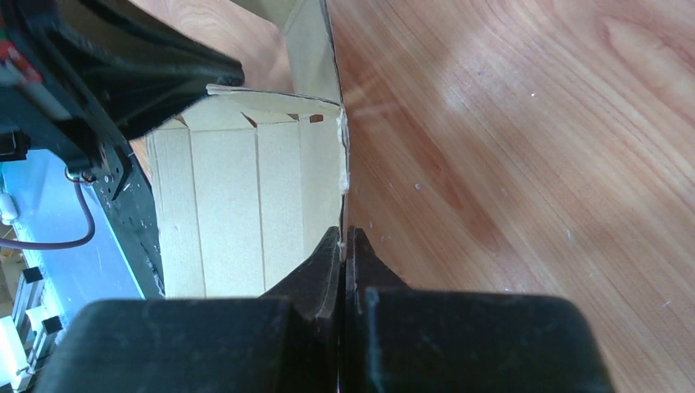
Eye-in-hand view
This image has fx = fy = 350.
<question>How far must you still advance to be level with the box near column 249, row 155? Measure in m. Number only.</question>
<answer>0.108</answer>
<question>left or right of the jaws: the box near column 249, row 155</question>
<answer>left</answer>
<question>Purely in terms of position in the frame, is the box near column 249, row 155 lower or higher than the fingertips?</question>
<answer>higher</answer>
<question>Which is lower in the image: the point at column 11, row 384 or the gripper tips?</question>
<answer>the point at column 11, row 384</answer>
